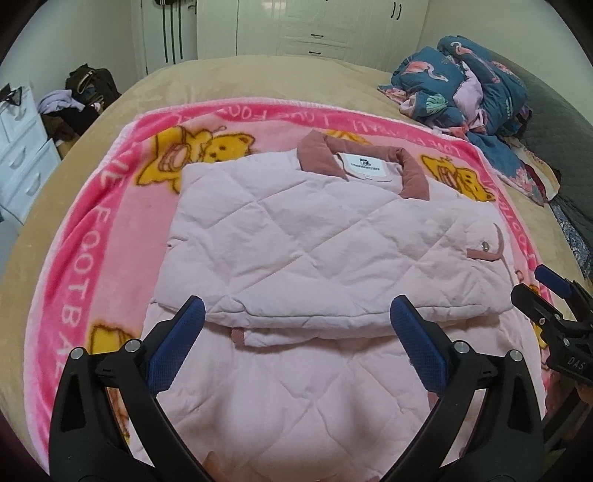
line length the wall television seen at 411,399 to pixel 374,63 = No wall television in this image
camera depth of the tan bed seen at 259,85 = 0.677 m
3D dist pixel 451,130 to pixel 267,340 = 0.857 m
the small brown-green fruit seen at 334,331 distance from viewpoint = Not in frame
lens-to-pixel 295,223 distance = 0.218 m
